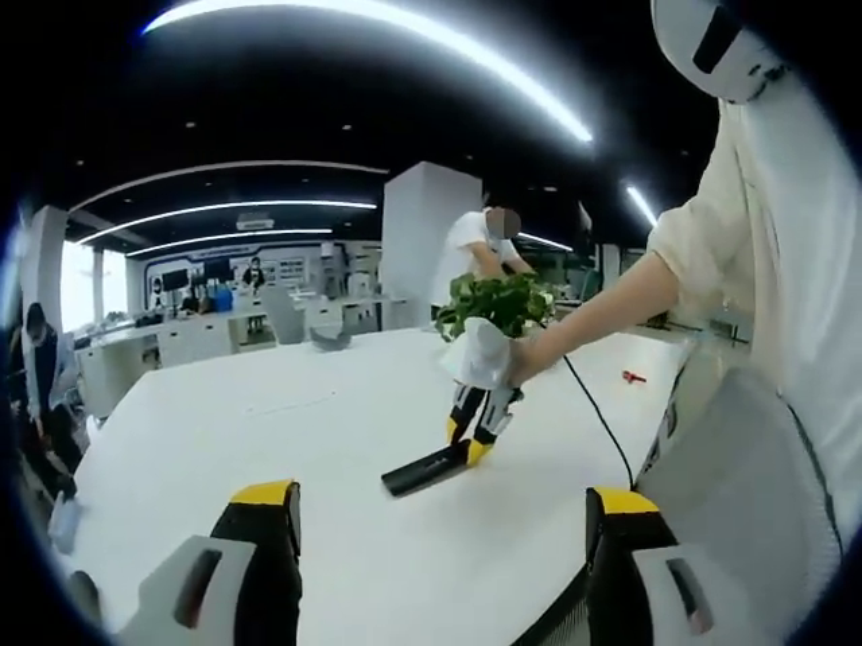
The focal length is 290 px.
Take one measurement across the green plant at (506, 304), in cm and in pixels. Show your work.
True size ≈ 38.1 cm
Edge pixels: (442, 308), (553, 302)
Size in the image = sqrt((553 - 442)^2 + (308 - 302)^2) = 111 px
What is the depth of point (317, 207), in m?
4.115
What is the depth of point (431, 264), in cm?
291.8
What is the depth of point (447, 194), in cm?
284.4
